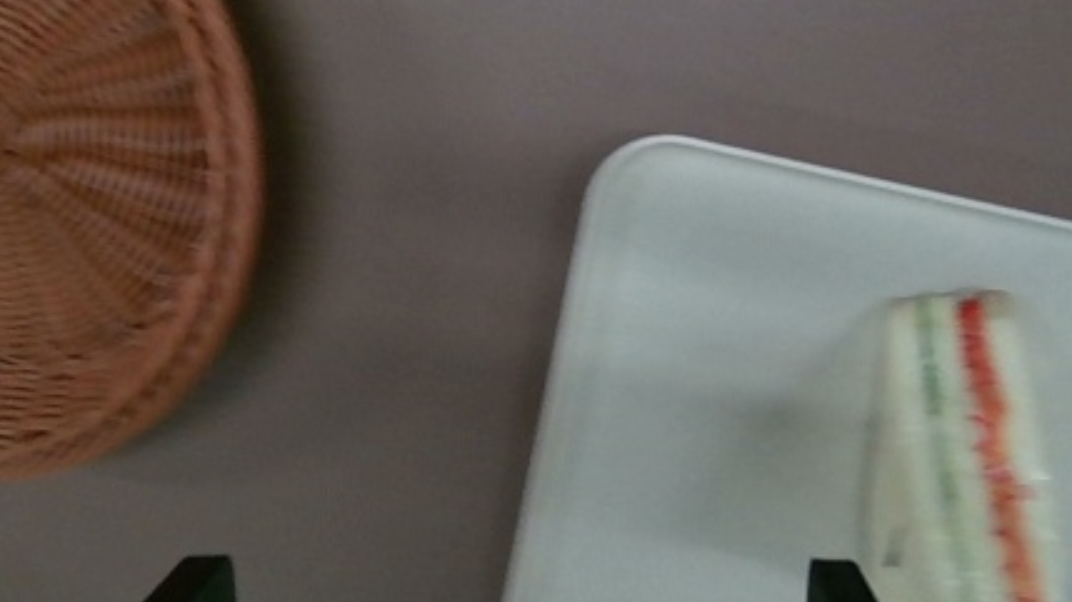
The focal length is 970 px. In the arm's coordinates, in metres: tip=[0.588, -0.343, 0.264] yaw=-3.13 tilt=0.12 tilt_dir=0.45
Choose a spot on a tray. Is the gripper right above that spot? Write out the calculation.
Tray: at (720, 425)
Spot straight below the gripper: (633, 254)
Offset right in the image ≈ 0.038 m
Offset up in the image ≈ -0.078 m
Image right, in the arm's axes = (cos(yaw), sin(yaw)) = (cos(-3.13), sin(-3.13)) = (-1.000, -0.012)
Image up, in the arm's axes = (-sin(yaw), cos(yaw)) = (0.012, -1.000)
Move = offset right × image right + offset up × image up = 0.038 × (-1.000, -0.012) + (-0.078) × (0.012, -1.000) = (-0.039, 0.078) m
Goal = tip + move = (0.588, -0.343) + (-0.039, 0.078) = (0.549, -0.265) m
Distance to move = √((-0.039)² + 0.078²) = 0.087 m
Lined up (within 0.02 m)? 0.087 ≥ 0.02, so no
